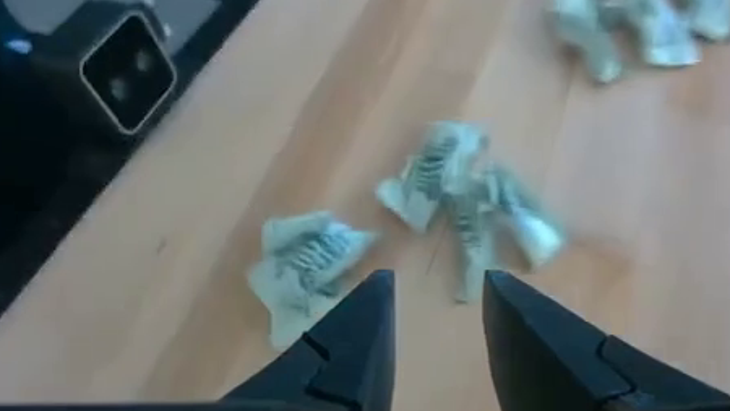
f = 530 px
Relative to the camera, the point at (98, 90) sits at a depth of 22.7 centimeters.
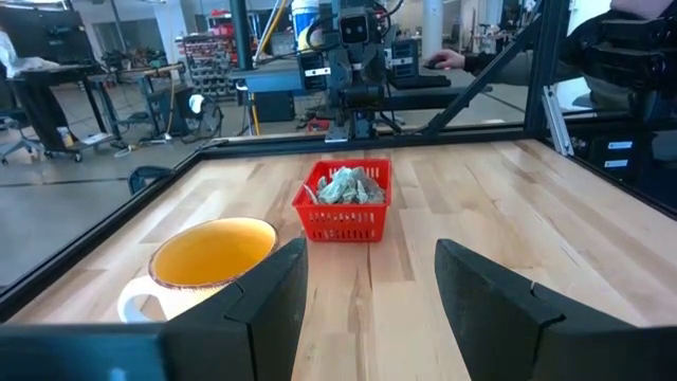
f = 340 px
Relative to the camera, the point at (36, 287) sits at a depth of 31.9 centimeters.
